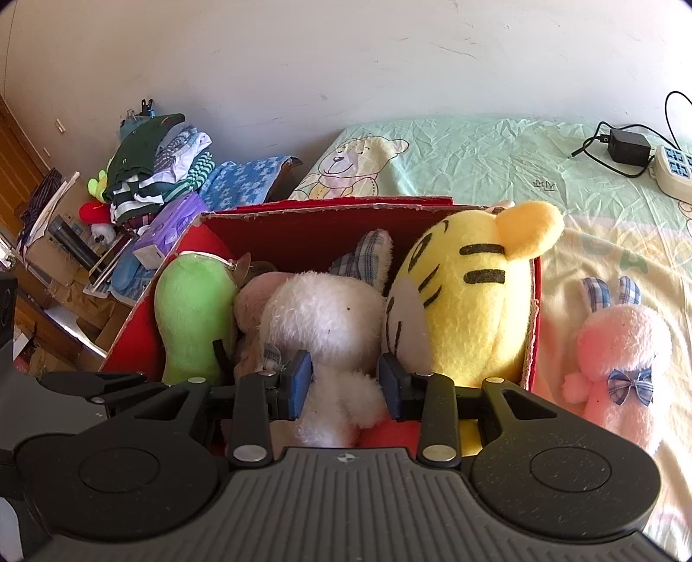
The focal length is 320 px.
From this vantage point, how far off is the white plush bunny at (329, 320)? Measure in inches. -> 6in, roughly.
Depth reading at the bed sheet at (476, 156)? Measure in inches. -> That's 17in.
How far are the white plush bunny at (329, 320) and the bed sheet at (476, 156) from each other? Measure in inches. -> My estimate is 15in.
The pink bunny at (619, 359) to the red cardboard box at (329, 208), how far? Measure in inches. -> I'd say 9in.
